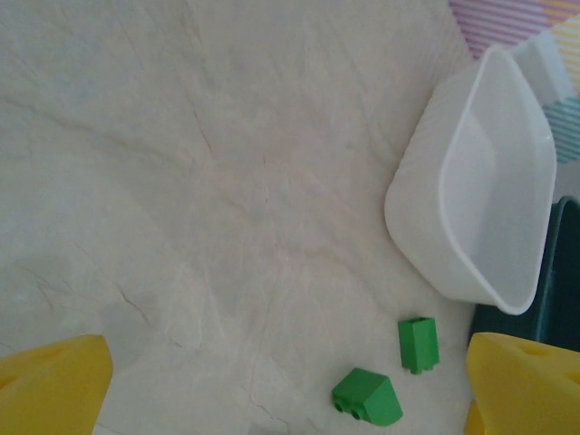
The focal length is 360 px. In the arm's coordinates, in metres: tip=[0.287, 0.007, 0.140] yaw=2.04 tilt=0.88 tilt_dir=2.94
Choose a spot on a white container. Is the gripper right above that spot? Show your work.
White container: at (468, 203)
Where the gripper would land: (146, 320)
Gap right in the picture ≈ 0.330 m
Gap up in the picture ≈ 0.107 m
Picture right, in the arm's axes = (cos(yaw), sin(yaw)) = (cos(2.04), sin(2.04)) = (-0.452, 0.892)
Picture up, in the arm's axes = (-sin(yaw), cos(yaw)) = (-0.892, -0.452)
Move = gap right × picture right + gap up × picture up = 0.330 × (-0.452, 0.892) + 0.107 × (-0.892, -0.452) = (-0.245, 0.246) m
Goal = tip + move = (0.287, 0.007) + (-0.245, 0.246) = (0.042, 0.253) m
Length of the move = √((-0.245)² + 0.246²) = 0.347 m
Lined up (within 0.02 m)? 0.347 ≥ 0.02, so no
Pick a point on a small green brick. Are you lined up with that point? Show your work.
Small green brick: at (365, 394)
Where the gripper would land: (146, 320)
Gap right in the picture ≈ 0.137 m
Gap up in the picture ≈ -0.054 m
Picture right, in the arm's axes = (cos(yaw), sin(yaw)) = (cos(2.04), sin(2.04)) = (-0.452, 0.892)
Picture up, in the arm's axes = (-sin(yaw), cos(yaw)) = (-0.892, -0.452)
Move = gap right × picture right + gap up × picture up = 0.137 × (-0.452, 0.892) + (-0.054) × (-0.892, -0.452) = (-0.014, 0.147) m
Goal = tip + move = (0.287, 0.007) + (-0.014, 0.147) = (0.273, 0.154) m
Length of the move = √((-0.014)² + 0.147²) = 0.148 m
Lined up (within 0.02 m)? 0.148 ≥ 0.02, so no
